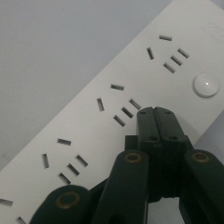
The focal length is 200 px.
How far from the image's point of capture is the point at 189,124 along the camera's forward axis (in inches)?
4.25

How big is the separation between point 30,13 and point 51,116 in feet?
0.29

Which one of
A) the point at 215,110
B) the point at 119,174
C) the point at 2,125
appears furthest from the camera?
the point at 2,125

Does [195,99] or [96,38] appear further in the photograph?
[96,38]

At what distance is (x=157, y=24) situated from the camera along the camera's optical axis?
0.399ft

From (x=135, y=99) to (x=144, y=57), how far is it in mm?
26

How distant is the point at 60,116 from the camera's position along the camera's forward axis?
117mm

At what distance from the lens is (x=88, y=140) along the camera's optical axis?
11.2 centimetres

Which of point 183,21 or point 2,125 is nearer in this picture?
point 183,21

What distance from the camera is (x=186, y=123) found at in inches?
4.27

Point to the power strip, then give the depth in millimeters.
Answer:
(88, 135), 113 millimeters

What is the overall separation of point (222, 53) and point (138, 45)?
0.05 m

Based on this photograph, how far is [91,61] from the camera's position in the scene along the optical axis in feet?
0.51

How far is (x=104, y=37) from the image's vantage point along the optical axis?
15.9 cm

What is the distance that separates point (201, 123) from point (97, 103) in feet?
0.19

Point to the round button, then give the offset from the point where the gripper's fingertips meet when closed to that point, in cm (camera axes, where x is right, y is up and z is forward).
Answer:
(205,84), offset (3.3, 2.2, -0.1)

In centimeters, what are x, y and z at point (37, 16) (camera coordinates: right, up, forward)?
(-5.9, 7.7, 16.8)

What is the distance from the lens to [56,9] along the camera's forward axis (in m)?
0.17

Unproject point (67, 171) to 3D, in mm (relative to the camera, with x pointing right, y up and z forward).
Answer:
(-23, -31, 110)
